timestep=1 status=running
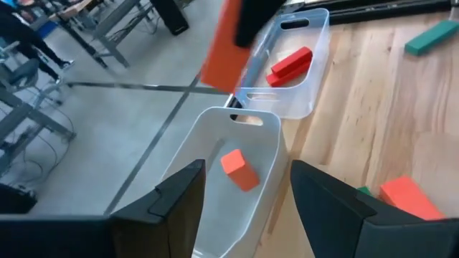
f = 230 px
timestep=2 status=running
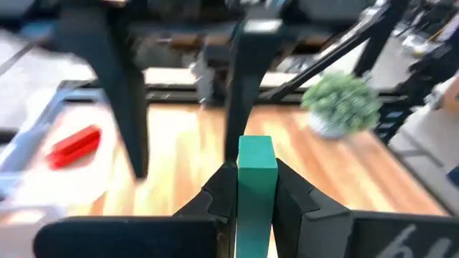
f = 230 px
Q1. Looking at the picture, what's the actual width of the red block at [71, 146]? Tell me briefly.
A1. About 4.1cm, judging by the image.

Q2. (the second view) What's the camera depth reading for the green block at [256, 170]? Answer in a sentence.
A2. It's roughly 8.2cm from the lens.

